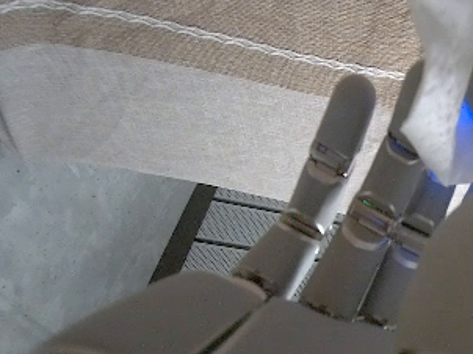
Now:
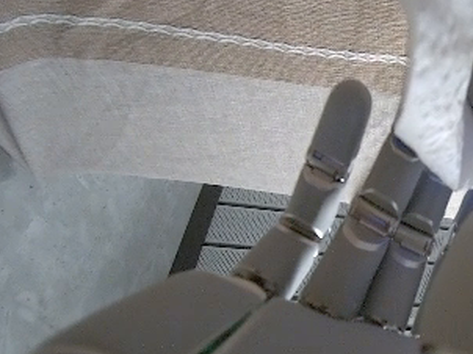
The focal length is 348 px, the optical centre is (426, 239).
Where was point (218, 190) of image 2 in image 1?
[213, 189]
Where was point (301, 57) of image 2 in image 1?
[308, 66]
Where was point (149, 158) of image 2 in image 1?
[143, 153]
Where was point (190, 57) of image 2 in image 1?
[193, 55]
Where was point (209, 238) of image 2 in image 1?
[201, 235]
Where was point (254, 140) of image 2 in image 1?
[253, 144]
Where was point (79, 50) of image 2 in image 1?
[78, 39]
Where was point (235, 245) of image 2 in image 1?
[231, 243]
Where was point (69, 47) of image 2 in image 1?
[68, 35]
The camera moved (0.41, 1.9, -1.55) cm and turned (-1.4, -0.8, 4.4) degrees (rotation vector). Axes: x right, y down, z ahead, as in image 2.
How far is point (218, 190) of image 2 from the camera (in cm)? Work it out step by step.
In image 1: (213, 189)
Lens distortion: small
Corrected for the turn = (213, 189) rotated by (1.4, 0.8, -4.4) degrees = (215, 197)
Parallax in y = 197 - 190 = 7 px, too small to triangulate
Estimated depth ≈ 154.4 cm
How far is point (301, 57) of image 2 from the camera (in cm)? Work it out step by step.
In image 1: (308, 66)
Lens distortion: small, but non-square pixels can throw off triangulation
Estimated depth ≈ 52.1 cm
